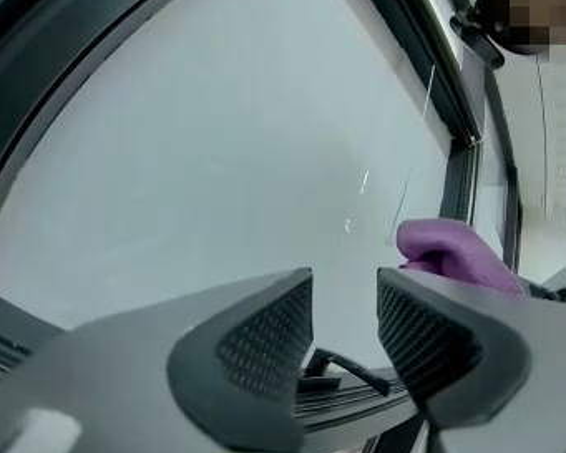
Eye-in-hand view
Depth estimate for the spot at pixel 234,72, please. roughly 25.3 centimetres
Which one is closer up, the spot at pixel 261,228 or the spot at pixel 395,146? the spot at pixel 261,228
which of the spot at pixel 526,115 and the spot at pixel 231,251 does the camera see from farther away the spot at pixel 526,115
